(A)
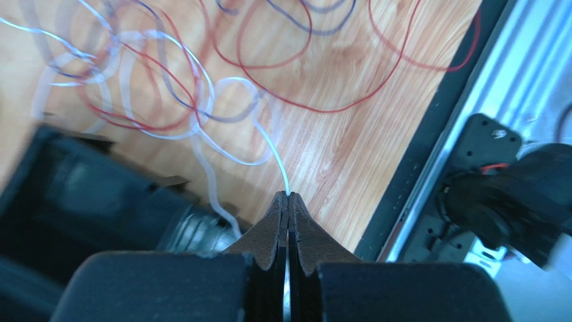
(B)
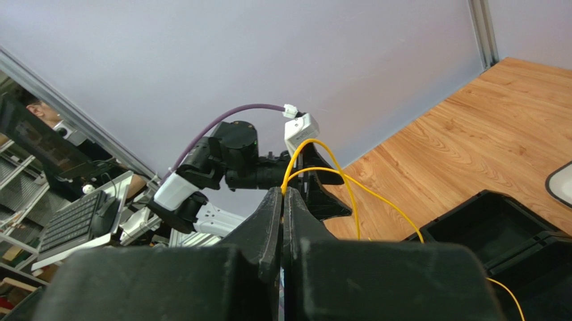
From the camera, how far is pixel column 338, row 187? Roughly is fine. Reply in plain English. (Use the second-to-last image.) In camera coordinates, pixel column 338, row 187 has a depth of 33 centimeters.
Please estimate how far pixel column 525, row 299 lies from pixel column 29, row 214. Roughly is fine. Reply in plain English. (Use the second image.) The 3D distance between pixel column 525, row 299 and pixel column 29, row 214 comes to 481 centimeters.
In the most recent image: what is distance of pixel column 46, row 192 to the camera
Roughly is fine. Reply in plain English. Pixel column 46, row 192 sits 393 centimeters from the camera.
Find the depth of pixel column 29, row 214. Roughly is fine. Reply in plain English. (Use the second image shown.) The distance between the lens and pixel column 29, row 214 is 362 centimeters.
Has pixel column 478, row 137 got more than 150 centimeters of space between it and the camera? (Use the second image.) No
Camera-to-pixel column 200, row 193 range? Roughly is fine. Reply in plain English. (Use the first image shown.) The distance from the camera to pixel column 200, row 193 is 32 centimeters.
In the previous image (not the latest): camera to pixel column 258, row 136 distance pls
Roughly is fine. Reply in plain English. Pixel column 258, row 136 sits 32 centimeters from the camera.
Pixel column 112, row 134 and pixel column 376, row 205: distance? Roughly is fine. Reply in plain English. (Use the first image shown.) The actual distance between pixel column 112, row 134 and pixel column 376, row 205 is close to 30 centimeters.
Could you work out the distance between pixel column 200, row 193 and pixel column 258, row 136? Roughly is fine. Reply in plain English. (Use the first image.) Going straight from pixel column 200, row 193 to pixel column 258, row 136 covers 9 centimeters.
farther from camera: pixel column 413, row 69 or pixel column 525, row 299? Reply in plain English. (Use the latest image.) Of pixel column 413, row 69 and pixel column 525, row 299, the one with the larger depth is pixel column 413, row 69.
